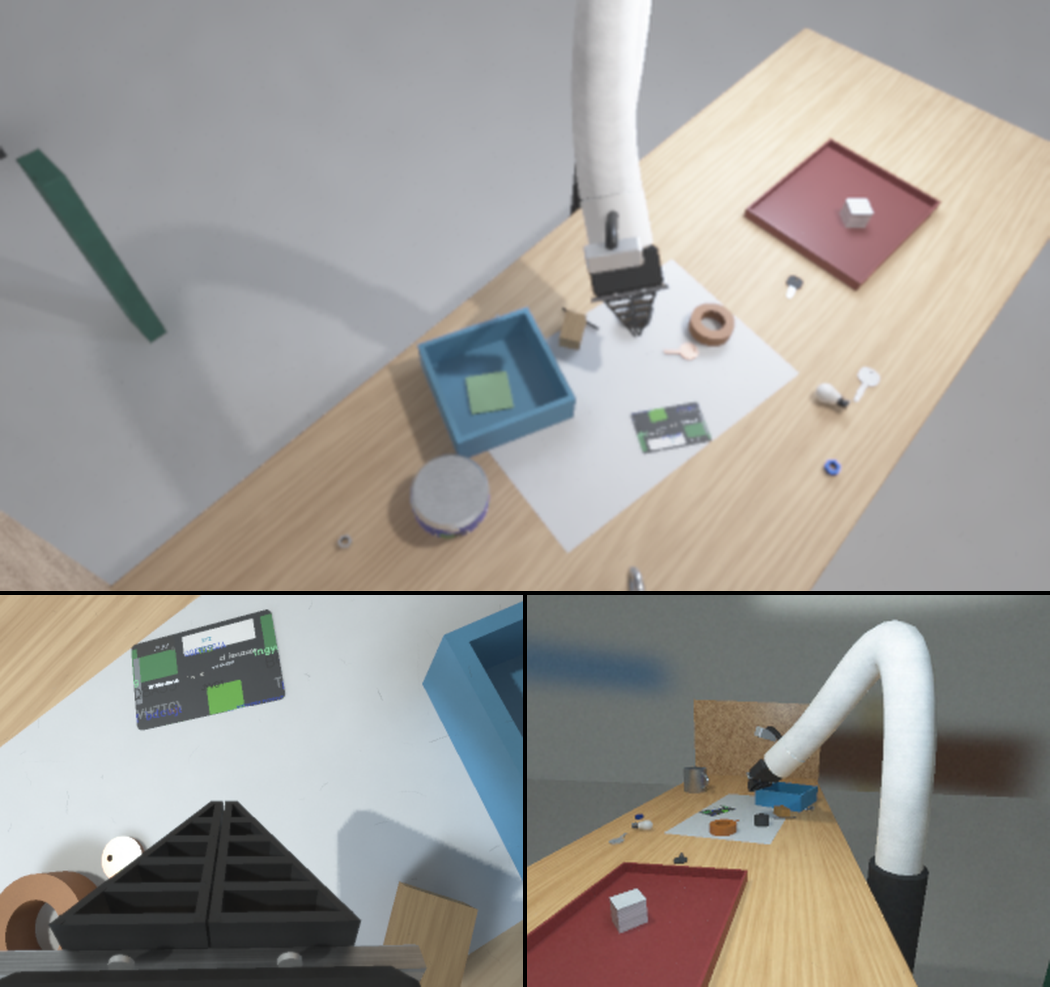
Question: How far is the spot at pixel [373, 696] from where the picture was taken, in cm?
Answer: about 19.1 cm

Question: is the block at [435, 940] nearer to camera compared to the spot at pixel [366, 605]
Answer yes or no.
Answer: yes

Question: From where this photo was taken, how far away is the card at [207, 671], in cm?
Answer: about 21.3 cm

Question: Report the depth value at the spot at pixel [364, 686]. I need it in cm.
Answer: about 19.3 cm

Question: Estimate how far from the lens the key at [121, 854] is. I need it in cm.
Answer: about 20.7 cm

